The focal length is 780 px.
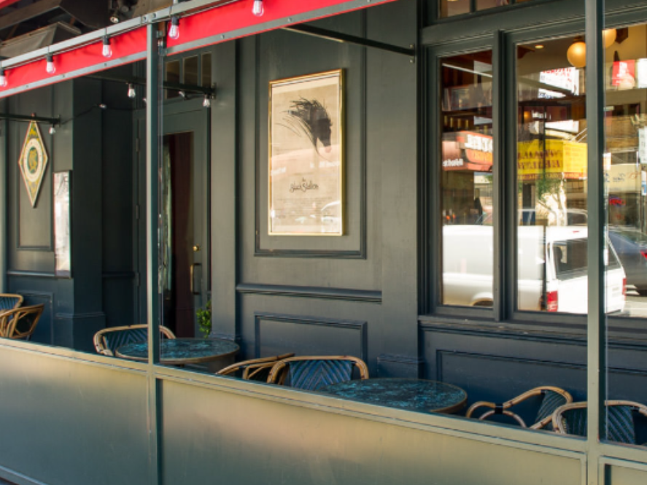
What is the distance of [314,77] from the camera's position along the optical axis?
5.92 metres

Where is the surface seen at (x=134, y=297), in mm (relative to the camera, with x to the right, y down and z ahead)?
(-1967, 589, 8863)

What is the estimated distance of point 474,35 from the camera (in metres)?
4.84

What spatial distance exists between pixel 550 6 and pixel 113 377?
325 cm

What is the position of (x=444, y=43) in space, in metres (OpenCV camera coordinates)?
(0.81, -1.31, 5.02)

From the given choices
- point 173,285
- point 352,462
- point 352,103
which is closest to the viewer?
point 352,462

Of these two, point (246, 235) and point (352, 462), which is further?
point (246, 235)

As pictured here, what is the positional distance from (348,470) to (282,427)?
422 millimetres

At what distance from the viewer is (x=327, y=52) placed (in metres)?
5.82

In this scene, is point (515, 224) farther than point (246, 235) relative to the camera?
No

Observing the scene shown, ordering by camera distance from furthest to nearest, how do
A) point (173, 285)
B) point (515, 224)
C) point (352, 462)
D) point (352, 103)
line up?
1. point (173, 285)
2. point (352, 103)
3. point (515, 224)
4. point (352, 462)

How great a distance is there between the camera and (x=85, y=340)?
27.2 ft

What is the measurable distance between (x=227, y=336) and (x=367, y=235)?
69.9 inches

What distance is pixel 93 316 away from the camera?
846cm

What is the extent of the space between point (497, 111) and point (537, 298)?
1.19 metres

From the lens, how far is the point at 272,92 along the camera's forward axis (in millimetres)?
6312

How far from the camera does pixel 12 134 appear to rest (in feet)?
30.8

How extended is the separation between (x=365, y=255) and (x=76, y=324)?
3972mm

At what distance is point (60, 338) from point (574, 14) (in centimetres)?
625

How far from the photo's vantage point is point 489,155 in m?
4.90

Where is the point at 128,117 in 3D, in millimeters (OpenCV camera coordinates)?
(-2026, -1355, 8761)

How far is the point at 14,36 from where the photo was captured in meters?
9.06
